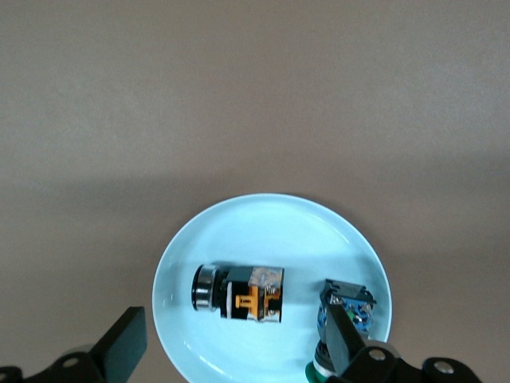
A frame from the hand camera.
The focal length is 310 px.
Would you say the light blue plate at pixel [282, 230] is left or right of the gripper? right
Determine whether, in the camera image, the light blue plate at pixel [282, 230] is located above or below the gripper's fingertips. above
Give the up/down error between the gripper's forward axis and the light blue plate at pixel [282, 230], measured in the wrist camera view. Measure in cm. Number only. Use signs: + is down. -2.8
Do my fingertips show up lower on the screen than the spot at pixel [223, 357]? no
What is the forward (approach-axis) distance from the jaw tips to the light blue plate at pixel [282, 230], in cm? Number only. 7.8
